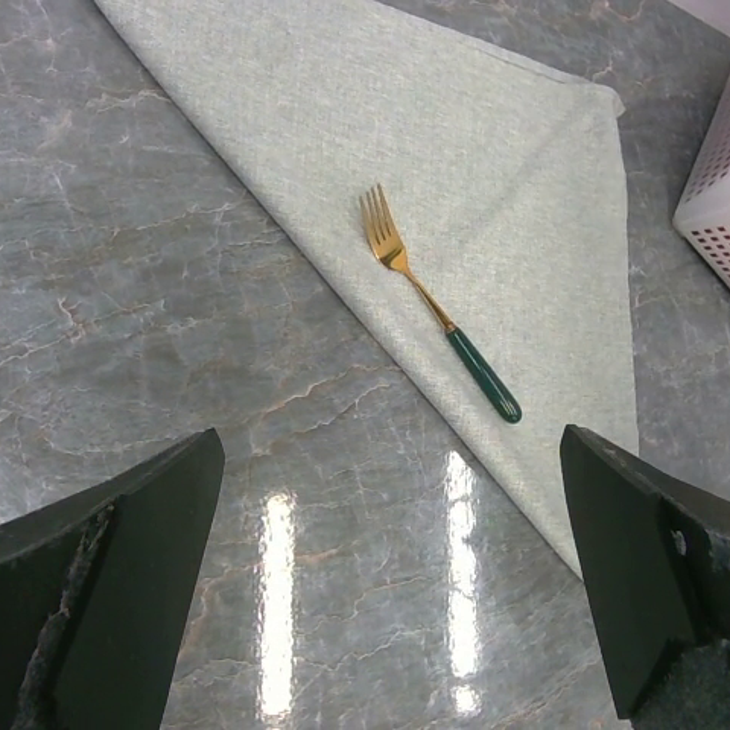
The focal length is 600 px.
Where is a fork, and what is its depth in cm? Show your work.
Position in the image: (385, 242)
Opposite edges: (362, 196), (497, 411)
Span in pixels = sqrt((497 - 362)**2 + (411 - 196)**2) = 254 px
Real span ~ 17.4 cm
Distance = focal length * real span / span in pixels = 600 * 17.4 / 254 = 41.1 cm
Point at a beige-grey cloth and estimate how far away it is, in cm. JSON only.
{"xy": [324, 99], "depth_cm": 38.6}
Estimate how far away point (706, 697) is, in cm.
8.0
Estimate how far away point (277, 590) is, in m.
0.338
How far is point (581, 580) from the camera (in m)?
0.452
